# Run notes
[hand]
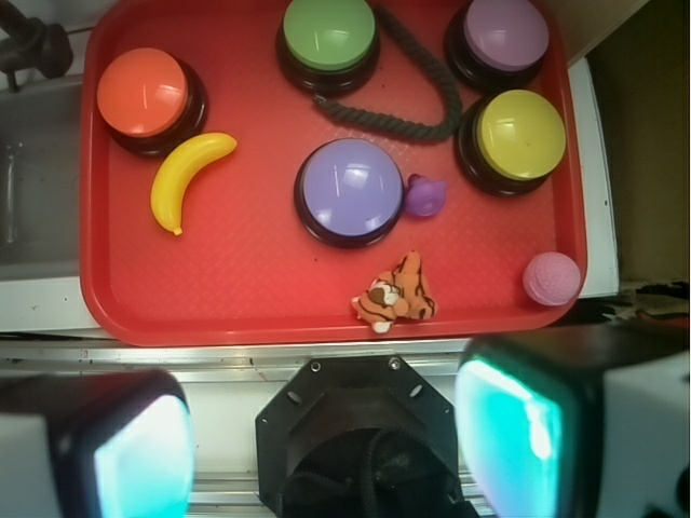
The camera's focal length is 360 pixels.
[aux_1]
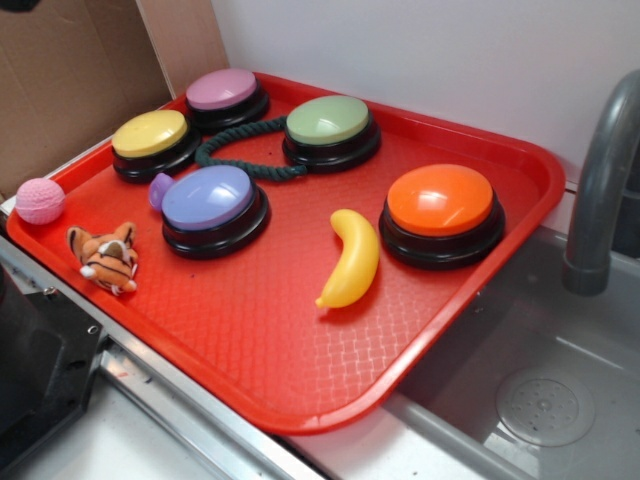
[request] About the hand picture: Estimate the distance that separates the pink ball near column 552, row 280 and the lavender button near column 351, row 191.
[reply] 16.3 cm
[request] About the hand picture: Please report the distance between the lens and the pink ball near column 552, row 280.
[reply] 25.8 cm
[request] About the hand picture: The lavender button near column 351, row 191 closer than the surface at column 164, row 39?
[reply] yes
